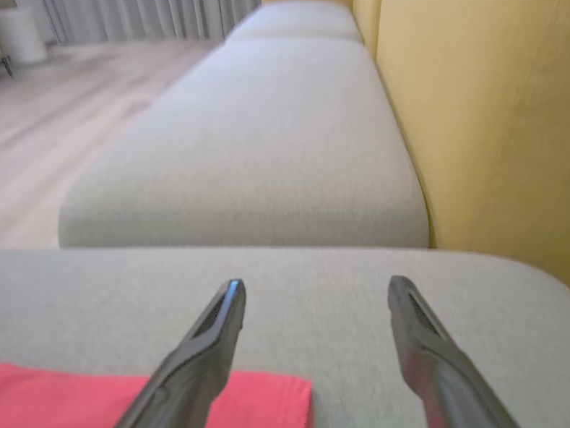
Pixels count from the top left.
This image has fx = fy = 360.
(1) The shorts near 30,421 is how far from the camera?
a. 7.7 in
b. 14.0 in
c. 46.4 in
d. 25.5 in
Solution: a. 7.7 in
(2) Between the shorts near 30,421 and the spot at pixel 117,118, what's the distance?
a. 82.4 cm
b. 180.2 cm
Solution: b. 180.2 cm
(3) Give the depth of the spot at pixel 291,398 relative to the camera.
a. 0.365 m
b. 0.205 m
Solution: b. 0.205 m
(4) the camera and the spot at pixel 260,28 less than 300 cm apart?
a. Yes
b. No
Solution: a. Yes
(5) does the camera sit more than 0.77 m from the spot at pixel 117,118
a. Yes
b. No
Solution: a. Yes
